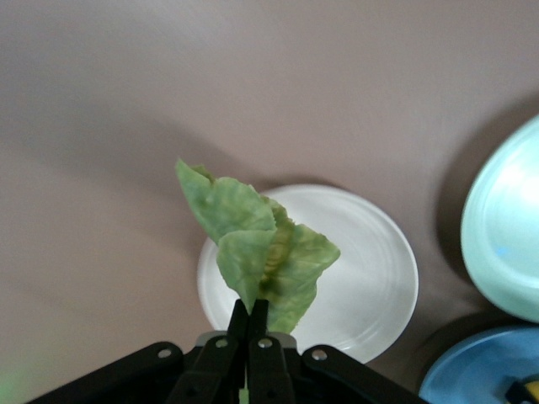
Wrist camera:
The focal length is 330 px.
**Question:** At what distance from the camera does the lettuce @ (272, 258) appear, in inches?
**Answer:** 6.2

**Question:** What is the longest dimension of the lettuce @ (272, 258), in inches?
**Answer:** 3.0

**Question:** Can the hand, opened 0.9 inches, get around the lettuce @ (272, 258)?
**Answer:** no

